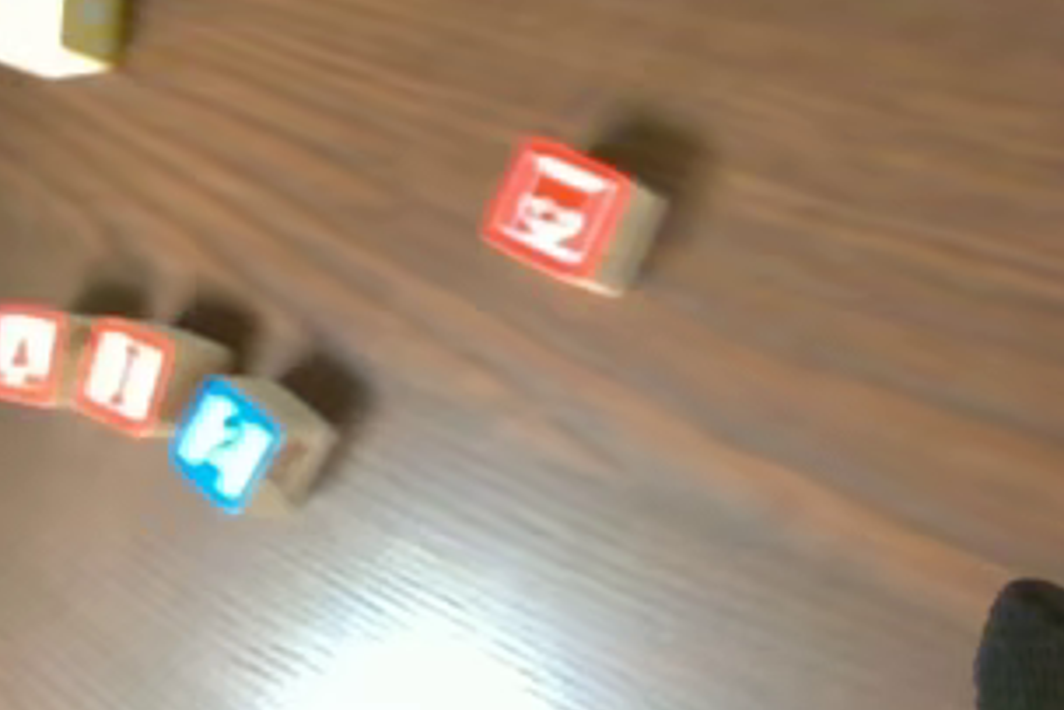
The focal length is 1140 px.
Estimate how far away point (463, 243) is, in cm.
33.3
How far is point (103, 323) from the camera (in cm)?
36.0
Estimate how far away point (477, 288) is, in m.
0.329
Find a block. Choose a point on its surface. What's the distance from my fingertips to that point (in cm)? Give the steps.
Where the fingertips would meet: pixel (407, 680), depth ~ 9.5 cm
Block: pixel (572, 222), depth ~ 28.5 cm
Ahead = object depth - fingertip depth = 28.5 - 9.5 = 19.0 cm
Right of the fingertips ~ 4.1 cm
Down from the fingertips ~ -4.5 cm
Distance = sqrt(ahead**2 + right**2 + down**2) = sqrt(19.0**2 + 4.1**2 + (-4.5)**2) = 20.0 cm
